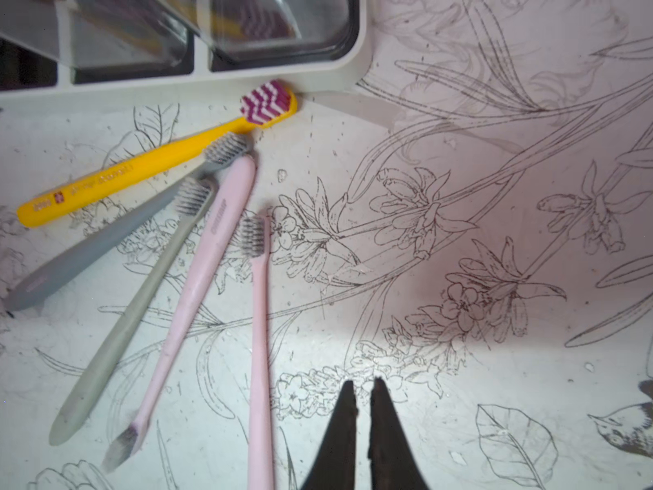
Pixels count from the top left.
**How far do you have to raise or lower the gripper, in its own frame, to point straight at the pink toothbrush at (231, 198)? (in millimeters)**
You'd move 40 millimeters up.

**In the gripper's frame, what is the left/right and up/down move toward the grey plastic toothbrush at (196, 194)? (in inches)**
It's 3.5 inches left and 1.7 inches up.

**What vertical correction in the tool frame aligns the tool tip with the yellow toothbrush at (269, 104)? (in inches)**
It's 3.3 inches up.

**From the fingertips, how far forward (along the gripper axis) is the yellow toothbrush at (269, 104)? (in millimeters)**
It's 80 millimeters.

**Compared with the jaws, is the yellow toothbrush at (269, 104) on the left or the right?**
For the yellow toothbrush at (269, 104), it's left.

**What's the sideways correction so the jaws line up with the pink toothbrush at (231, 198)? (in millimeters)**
Close to 71 millimeters left.

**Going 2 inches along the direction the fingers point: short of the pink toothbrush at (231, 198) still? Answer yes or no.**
yes

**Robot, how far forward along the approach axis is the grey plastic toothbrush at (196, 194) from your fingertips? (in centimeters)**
Estimated 7.8 centimeters.

